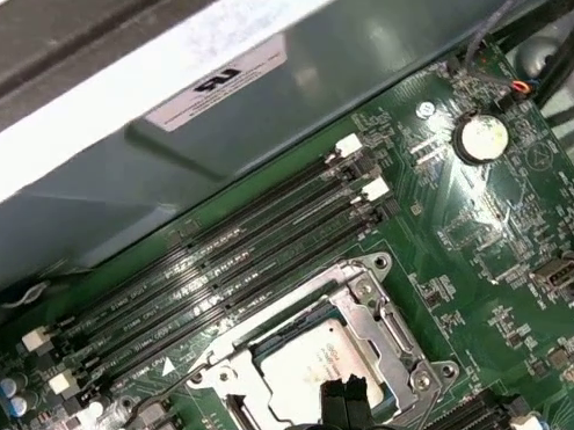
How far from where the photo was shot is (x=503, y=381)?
19.7 centimetres

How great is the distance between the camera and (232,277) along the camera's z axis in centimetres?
19.9

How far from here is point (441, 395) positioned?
0.20m

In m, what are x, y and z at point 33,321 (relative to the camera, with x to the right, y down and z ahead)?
(-0.110, 0.046, 0.204)

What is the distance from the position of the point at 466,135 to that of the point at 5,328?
0.711ft

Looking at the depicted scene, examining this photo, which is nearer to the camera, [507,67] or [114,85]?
[114,85]

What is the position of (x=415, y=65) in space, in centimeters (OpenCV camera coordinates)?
(5.5, -6.4, 19.1)

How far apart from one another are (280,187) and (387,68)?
65 mm

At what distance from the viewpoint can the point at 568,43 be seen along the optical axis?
0.20m

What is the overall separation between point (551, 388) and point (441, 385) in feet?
0.17

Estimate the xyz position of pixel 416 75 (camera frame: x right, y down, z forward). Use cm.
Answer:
(5.7, -6.2, 19.9)

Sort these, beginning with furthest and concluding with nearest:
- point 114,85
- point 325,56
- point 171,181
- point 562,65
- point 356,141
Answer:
point 562,65, point 356,141, point 171,181, point 325,56, point 114,85

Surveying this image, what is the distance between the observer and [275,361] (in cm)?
19.3

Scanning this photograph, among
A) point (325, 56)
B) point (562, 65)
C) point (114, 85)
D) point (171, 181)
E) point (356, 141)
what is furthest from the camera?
point (562, 65)

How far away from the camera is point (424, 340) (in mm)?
199

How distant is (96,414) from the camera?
19.5 cm

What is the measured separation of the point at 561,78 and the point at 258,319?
0.18 m

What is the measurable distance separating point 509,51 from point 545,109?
3.3 cm

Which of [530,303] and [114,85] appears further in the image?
[530,303]

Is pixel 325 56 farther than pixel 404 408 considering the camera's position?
No

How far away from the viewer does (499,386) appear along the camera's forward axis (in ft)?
0.65

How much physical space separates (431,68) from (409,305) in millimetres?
105

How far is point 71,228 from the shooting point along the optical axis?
5.50 inches
